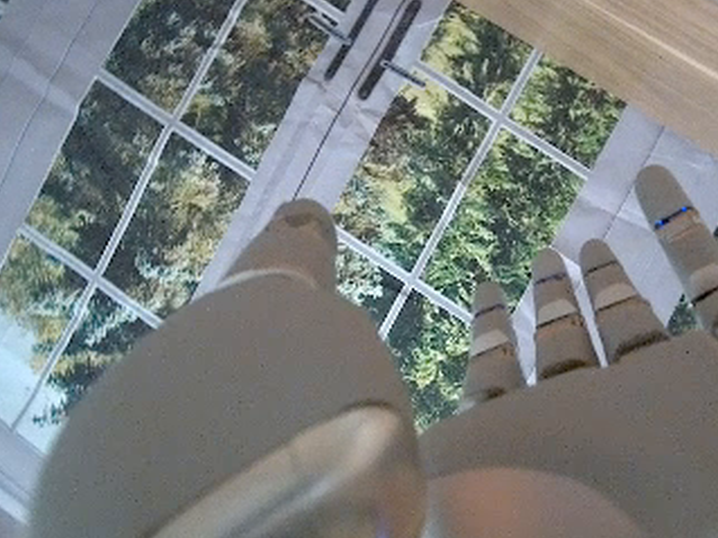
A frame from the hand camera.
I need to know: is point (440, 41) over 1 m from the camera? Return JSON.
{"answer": false}
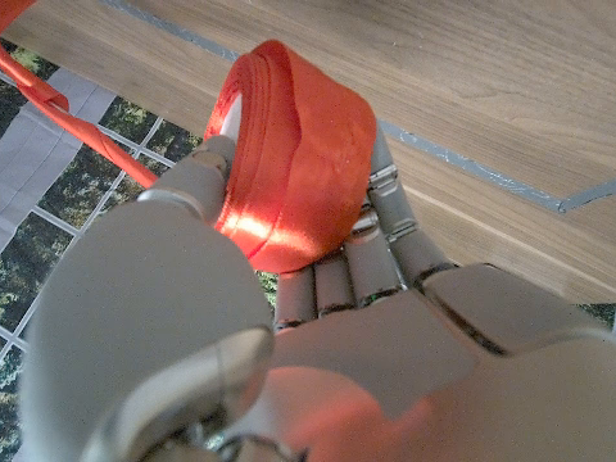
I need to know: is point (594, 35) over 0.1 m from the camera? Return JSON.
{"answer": true}
